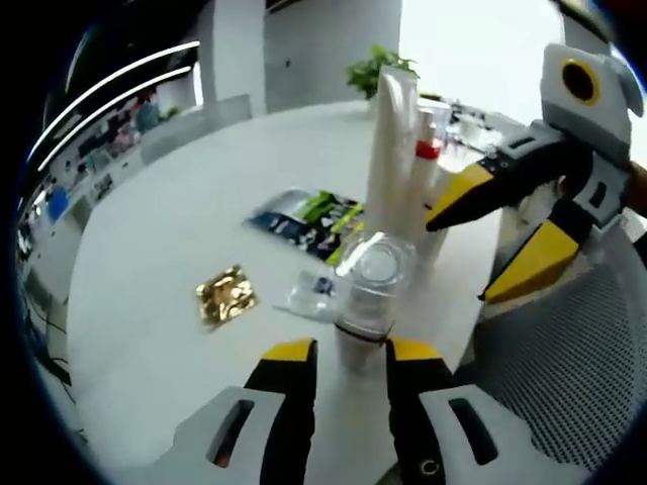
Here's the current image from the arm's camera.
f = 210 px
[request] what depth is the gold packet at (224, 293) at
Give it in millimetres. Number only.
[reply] 199
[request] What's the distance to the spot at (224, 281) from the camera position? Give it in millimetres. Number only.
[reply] 210
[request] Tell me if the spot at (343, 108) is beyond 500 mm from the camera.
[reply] Yes
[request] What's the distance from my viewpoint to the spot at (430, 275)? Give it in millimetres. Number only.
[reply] 222
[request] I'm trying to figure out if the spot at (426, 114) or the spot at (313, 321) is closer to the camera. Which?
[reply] spot at (426, 114)
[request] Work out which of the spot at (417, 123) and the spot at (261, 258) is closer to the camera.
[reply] spot at (417, 123)
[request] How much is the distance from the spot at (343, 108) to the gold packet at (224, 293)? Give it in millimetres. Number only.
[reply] 1187
